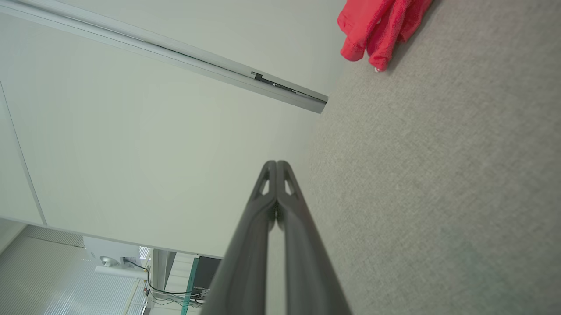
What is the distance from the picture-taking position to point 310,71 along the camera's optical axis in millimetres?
655

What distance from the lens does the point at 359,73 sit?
0.995 feet

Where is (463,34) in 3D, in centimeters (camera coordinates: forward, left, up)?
(15.9, -14.2, 9.3)

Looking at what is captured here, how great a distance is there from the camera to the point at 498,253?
0.11m

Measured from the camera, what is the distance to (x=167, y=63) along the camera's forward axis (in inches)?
24.34

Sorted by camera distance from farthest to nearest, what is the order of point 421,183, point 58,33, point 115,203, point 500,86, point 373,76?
point 115,203, point 58,33, point 373,76, point 421,183, point 500,86

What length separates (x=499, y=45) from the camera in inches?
5.22

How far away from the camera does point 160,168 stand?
2.747 feet

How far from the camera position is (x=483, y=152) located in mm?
128

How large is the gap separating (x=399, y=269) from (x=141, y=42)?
759mm

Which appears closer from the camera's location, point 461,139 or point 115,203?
point 461,139

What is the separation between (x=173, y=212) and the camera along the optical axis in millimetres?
993

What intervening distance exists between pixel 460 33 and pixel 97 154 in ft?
3.40

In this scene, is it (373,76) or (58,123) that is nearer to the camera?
(373,76)

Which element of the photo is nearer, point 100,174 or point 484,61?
point 484,61

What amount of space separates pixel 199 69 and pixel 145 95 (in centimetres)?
19.9

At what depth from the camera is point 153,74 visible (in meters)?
0.63

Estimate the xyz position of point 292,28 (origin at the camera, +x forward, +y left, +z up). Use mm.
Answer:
(585, -35, 348)

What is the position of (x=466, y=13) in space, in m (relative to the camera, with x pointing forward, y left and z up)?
(0.161, -0.147, 0.111)

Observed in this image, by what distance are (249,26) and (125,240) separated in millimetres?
1141

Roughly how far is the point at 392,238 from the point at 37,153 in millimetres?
1174

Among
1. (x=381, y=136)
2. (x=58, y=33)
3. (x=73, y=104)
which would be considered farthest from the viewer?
(x=73, y=104)

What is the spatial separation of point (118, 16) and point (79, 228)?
3.442 feet
